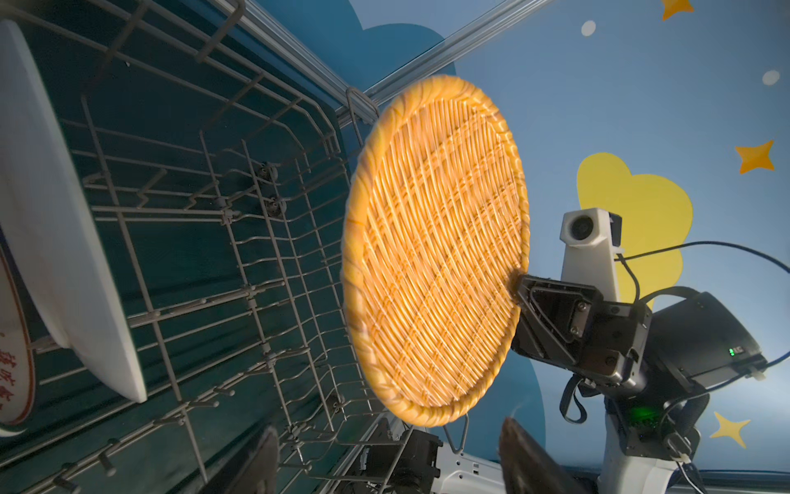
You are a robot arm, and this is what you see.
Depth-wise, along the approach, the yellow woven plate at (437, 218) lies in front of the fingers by 8.6 centimeters.
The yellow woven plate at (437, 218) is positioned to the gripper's right.
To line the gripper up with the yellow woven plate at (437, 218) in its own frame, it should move 2.8 centimeters to the right and 4.5 centimeters up.
